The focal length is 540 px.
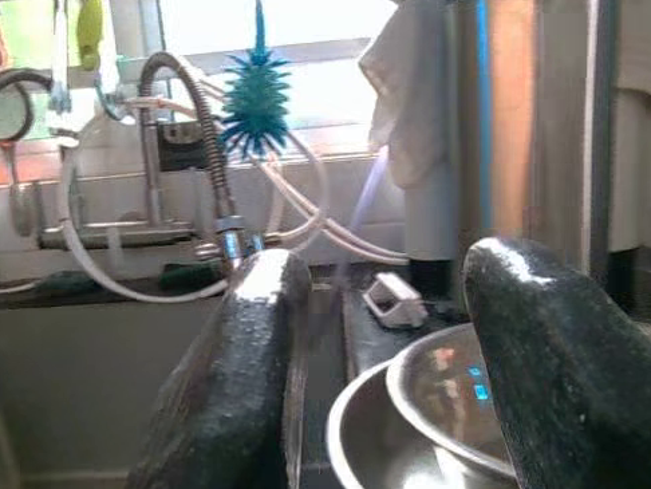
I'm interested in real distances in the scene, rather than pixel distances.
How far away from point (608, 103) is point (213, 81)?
313 mm

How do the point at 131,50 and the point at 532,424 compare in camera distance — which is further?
the point at 131,50

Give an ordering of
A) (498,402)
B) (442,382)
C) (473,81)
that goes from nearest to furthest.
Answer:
(498,402), (442,382), (473,81)

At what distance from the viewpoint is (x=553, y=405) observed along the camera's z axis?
0.064m

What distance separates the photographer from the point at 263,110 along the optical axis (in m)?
0.436

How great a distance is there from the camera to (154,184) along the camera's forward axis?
587 mm

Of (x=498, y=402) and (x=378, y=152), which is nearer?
(x=498, y=402)

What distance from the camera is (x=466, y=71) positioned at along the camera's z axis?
37.7 centimetres

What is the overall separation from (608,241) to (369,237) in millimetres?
267

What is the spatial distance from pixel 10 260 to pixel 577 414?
731mm

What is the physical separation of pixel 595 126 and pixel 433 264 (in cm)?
18.7

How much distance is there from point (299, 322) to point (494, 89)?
33.1cm

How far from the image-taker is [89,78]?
0.573 metres

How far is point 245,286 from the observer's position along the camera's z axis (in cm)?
8.1

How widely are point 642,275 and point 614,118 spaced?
194mm

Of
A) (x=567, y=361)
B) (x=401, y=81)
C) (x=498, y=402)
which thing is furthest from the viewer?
(x=401, y=81)

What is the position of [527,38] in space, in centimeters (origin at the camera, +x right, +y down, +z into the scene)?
(13.0, -13.4, 35.3)

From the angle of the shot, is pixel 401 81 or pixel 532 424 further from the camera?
pixel 401 81

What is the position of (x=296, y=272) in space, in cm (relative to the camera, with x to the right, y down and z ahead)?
(-0.5, 0.5, 9.3)

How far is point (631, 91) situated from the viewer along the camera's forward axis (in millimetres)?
445

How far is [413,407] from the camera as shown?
0.190 metres

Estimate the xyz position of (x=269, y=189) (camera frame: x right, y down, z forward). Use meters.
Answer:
(-0.065, -0.063, 0.617)

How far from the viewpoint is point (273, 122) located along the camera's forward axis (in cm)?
43.4
